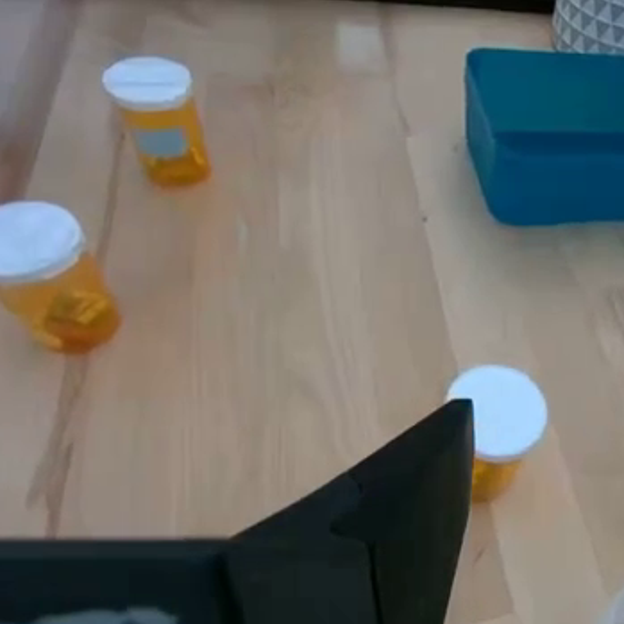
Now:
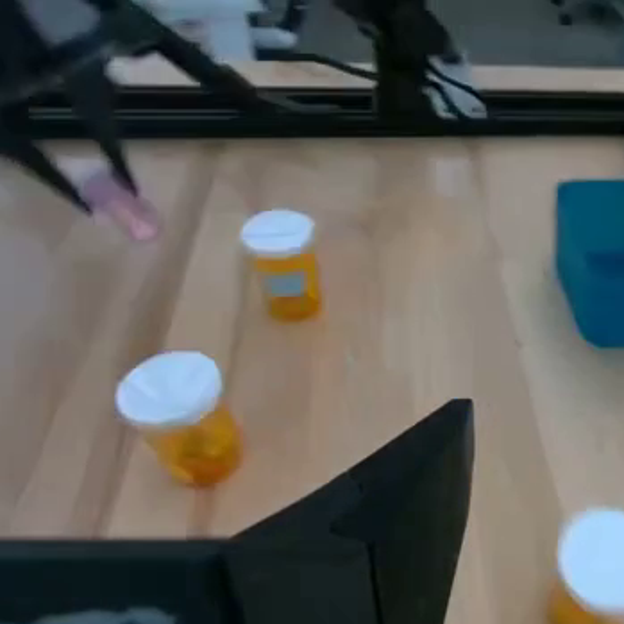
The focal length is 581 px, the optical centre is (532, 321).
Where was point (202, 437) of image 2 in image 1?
[70, 302]
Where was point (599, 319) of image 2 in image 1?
[510, 196]
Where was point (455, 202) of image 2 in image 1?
[362, 71]
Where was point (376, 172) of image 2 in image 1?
[273, 32]
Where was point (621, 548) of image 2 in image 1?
[508, 402]
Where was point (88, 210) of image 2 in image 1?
out of view
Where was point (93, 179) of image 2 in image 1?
out of view
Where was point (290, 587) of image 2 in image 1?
on the gripper
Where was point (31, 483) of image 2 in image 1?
out of view
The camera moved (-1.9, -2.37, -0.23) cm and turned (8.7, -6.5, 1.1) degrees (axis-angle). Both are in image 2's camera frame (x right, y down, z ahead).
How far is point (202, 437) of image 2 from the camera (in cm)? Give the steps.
In image 1: (70, 302)
Lens distortion: too large to triangulate
Estimated depth ≈ 28.8 cm
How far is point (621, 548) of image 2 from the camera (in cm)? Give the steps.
In image 1: (508, 402)
Lens distortion: small
Corrected for the turn = (508, 402) rotated by (-8.7, 6.5, -1.1) degrees = (577, 495)
Parallax in y = 495 - 548 = -53 px
Pixels from centre = 495 - 321 = 174 px
Depth = (focal length × move down - pixels from centre × move ahead) / parallax = (581 × (-2.37) - 174 × (-0.23)) / (-53) = (-1376.97 - (-40.02)) / (-53) = -1336.95 / (-53) = 25.2 cm
